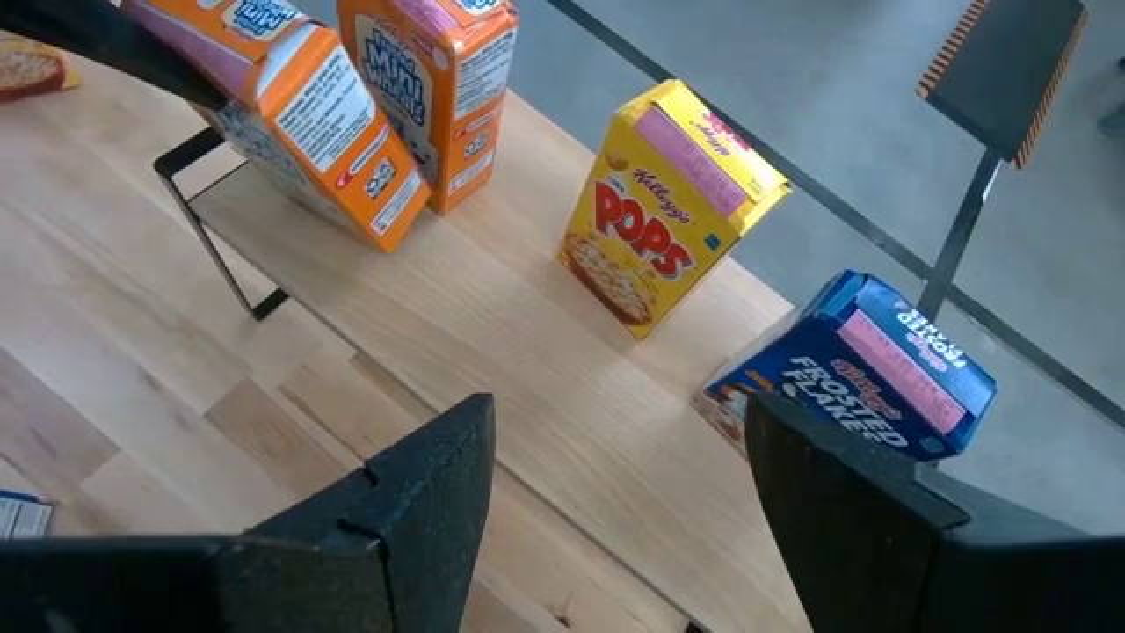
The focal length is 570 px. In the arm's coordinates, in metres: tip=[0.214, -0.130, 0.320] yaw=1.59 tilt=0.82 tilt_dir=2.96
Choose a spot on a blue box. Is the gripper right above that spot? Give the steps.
Blue box: at (853, 354)
Where the gripper would land: (490, 538)
Offset right in the picture ≈ 0.114 m
Offset up in the picture ≈ 0.050 m
Picture right, in the arm's axes = (cos(yaw), sin(yaw)) = (cos(1.59), sin(1.59)) = (-0.019, 1.000)
Picture up, in the arm's axes = (-sin(yaw), cos(yaw)) = (-1.000, -0.019)
Move = offset right × picture right + offset up × picture up = 0.114 × (-0.019, 1.000) + 0.050 × (-1.000, -0.019) = (-0.052, 0.113) m
Target = tip + move = (0.214, -0.130) + (-0.052, 0.113) = (0.162, -0.017) m
Length of the move = √((-0.052)² + 0.113²) = 0.124 m
Lined up (within 0.02 m)? 0.124 ≥ 0.02, so no
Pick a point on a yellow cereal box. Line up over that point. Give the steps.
Yellow cereal box: at (681, 190)
Where the gripper would land: (490, 538)
Offset right in the picture ≈ 0.051 m
Offset up in the picture ≈ 0.119 m
Picture right, in the arm's axes = (cos(yaw), sin(yaw)) = (cos(1.59), sin(1.59)) = (-0.019, 1.000)
Picture up, in the arm's axes = (-sin(yaw), cos(yaw)) = (-1.000, -0.019)
Move = offset right × picture right + offset up × picture up = 0.051 × (-0.019, 1.000) + 0.119 × (-1.000, -0.019) = (-0.120, 0.049) m
Target = tip + move = (0.214, -0.130) + (-0.120, 0.049) = (0.094, -0.081) m
Length of the move = √((-0.120)² + 0.049²) = 0.130 m
Lined up before moving (within 0.02 m)? 0.130 ≥ 0.02, so no
